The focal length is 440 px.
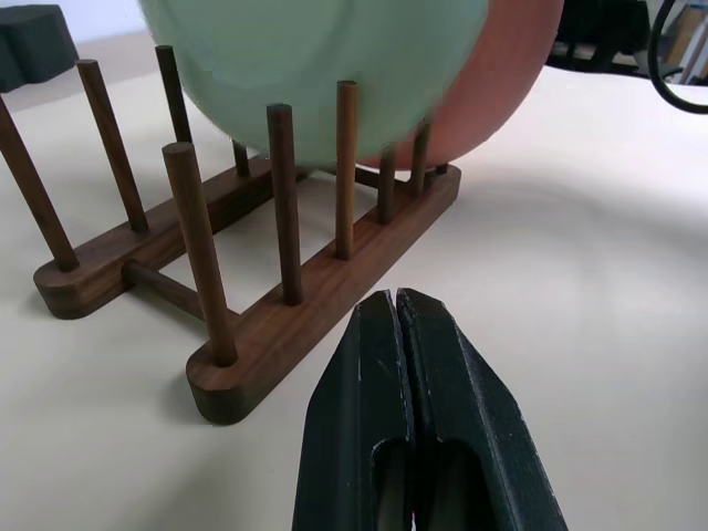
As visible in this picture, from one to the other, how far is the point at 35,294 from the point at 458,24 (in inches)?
8.29

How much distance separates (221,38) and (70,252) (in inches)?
4.57

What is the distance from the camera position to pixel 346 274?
19.0 centimetres

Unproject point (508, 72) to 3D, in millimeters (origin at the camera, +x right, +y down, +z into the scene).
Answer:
(74, -91, 206)

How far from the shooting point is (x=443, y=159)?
252 millimetres

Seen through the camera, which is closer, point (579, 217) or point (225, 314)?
point (225, 314)

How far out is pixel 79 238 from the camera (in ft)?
0.760

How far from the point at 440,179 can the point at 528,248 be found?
6.5 cm

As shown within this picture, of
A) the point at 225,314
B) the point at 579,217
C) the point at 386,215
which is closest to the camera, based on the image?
the point at 225,314

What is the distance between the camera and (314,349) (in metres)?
0.178

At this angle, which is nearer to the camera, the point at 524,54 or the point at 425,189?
the point at 524,54

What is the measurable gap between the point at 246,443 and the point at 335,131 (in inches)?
4.88

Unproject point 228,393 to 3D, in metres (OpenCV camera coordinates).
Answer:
(-0.040, 0.041, 0.141)

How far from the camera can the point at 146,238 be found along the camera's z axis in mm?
210

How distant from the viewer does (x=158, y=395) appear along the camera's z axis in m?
0.157

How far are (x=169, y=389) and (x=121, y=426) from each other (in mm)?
19

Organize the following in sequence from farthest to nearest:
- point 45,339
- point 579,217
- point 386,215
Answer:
point 579,217 > point 386,215 > point 45,339

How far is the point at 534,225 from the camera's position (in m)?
0.262

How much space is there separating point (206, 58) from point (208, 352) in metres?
0.141

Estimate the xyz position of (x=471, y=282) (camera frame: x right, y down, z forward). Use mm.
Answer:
(59, 8, 216)

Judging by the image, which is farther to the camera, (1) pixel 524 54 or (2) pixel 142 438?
(1) pixel 524 54

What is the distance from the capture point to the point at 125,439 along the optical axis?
0.467ft

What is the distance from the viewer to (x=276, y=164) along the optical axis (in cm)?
13.9
